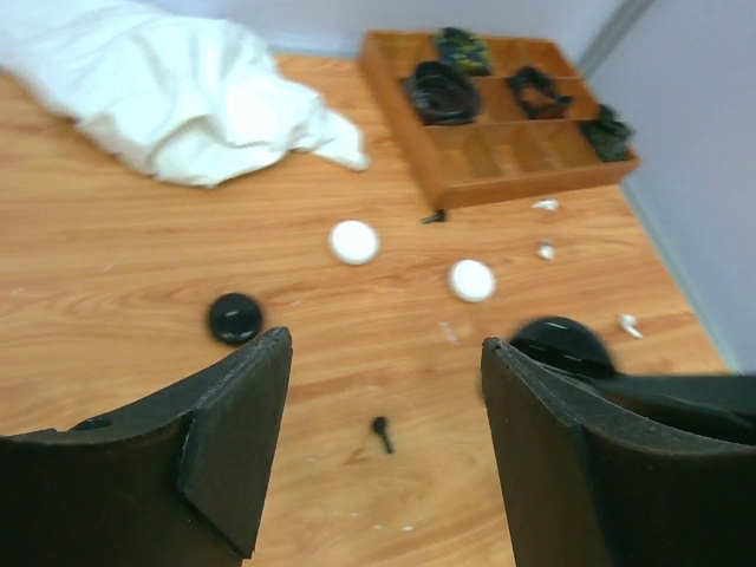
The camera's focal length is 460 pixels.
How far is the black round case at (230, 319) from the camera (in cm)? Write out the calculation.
True span ≈ 4.7 cm
Endpoints: (209, 331), (260, 305)
Span in the image = √((260 − 209)² + (331 − 305)²) = 57 px
Distance from the camera = focal length × true span ÷ span in the image = 460 × 4.7 ÷ 57 = 37.9 cm
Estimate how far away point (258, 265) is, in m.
0.44
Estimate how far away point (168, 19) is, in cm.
45.4
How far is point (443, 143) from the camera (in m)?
0.58
